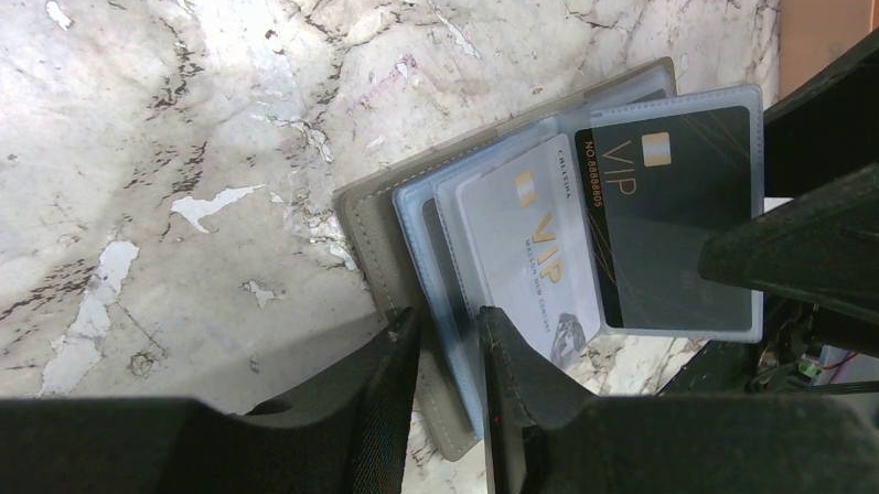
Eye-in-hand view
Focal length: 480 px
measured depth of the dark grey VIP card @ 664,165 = 0.156 meters.
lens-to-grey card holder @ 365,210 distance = 0.138 meters.
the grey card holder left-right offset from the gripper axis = Left by 0.023 meters.
